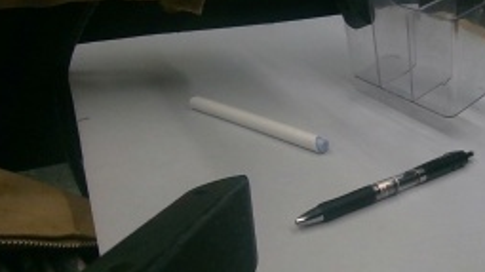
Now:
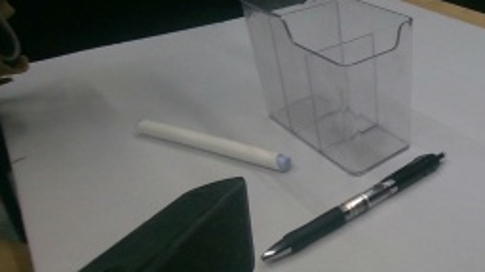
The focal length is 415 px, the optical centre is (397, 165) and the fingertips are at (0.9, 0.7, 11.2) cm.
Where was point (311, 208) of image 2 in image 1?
[344, 186]
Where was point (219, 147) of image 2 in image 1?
[263, 126]
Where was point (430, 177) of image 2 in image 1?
[458, 173]
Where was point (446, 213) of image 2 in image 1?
[470, 205]
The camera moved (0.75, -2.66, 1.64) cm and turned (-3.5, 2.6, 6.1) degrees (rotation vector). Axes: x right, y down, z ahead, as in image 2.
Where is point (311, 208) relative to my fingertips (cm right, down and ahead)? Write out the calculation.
Match in image 1: (344, 186)
Lens distortion: small
With the camera's turn undone = (344, 186) rotated by (3.5, -2.6, -6.1) degrees = (326, 167)
Disparity in y = 167 − 208 = -41 px
Pixels from centre = 167 − 165 = 2 px
Depth = (focal length × move down − pixels from centre × move ahead) / disparity = (415 × (-2.66) − 2 × 1.64) / (-41) = (-1103.9 − 3.28) / (-41) = -1107.18 / (-41) = 27.0 cm
Right of the camera = (x − centre x) × depth / focal length = (311 − 397) × 27.0 / 415 = -5.6 cm
Down from the camera = (y − centre y) × depth / focal length = (208 − 165) × 27.0 / 415 = 2.8 cm
Offset = (right, down, depth) − fingertips = (-5.6, 2.8, 27.0) − (0.9, 0.7, 11.2) = (-6.5, 2.1, 15.8) cm
If I closed now, would that point be between the fingertips? no
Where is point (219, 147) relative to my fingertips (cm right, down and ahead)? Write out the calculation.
Match in image 1: (263, 126)
Lens distortion: small
With the camera's turn undone = (263, 126) rotated by (3.5, -2.6, -6.1) degrees = (236, 115)
Disparity in y = 115 − 147 = -32 px
Pixels from centre = 115 − 165 = -50 px
Depth = (focal length × move down − pixels from centre × move ahead) / disparity = (415 × (-2.66) − (-50) × 1.64) / (-32) = (-1103.9 − (-82)) / (-32) = -1021.9 / (-32) = 31.9 cm
Right of the camera = (x − centre x) × depth / focal length = (219 − 397) × 31.9 / 415 = -13.7 cm
Down from the camera = (y − centre y) × depth / focal length = (147 − 165) × 31.9 / 415 = -1.4 cm
Offset = (right, down, depth) − fingertips = (-13.7, -1.4, 31.9) − (0.9, 0.7, 11.2) = (-14.6, -2.1, 20.7) cm
If I closed now, would that point be between the fingertips? no
